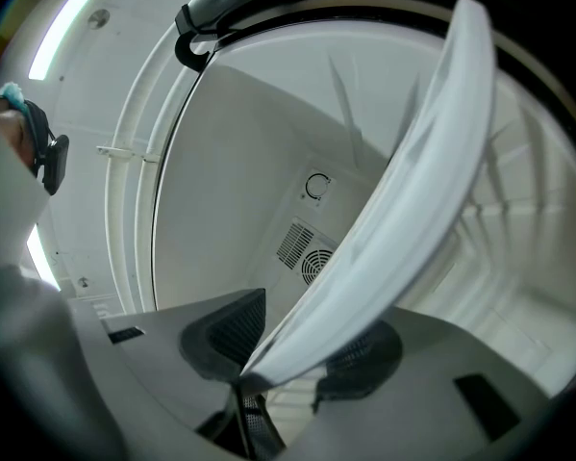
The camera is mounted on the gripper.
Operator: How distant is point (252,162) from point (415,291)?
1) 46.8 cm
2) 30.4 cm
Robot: 2)
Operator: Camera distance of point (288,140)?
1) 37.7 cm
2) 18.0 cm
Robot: 2)
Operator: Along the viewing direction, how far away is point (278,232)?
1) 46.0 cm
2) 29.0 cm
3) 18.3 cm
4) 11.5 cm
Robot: 2)
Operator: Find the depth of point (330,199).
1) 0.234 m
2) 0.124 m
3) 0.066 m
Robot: 1)
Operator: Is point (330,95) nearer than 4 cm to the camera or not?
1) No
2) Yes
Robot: 1)
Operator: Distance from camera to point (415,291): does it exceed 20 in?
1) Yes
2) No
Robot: 2)
